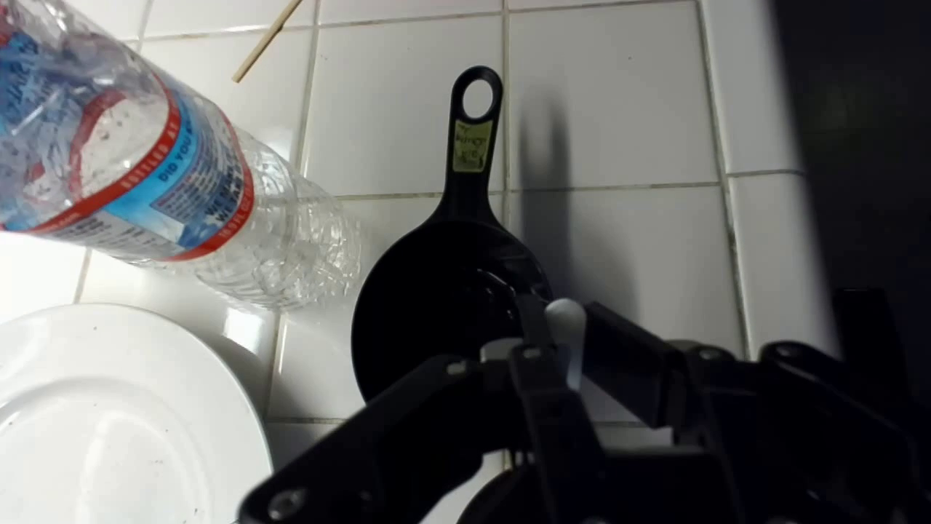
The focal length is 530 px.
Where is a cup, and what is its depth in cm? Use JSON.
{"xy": [436, 291], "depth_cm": 25.2}
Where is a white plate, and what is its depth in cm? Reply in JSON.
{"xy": [117, 437], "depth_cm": 24.6}
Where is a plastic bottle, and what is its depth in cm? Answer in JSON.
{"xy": [197, 175], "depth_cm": 14.4}
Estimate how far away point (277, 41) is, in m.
0.318
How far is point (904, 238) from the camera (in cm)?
110.7
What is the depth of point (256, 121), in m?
0.302
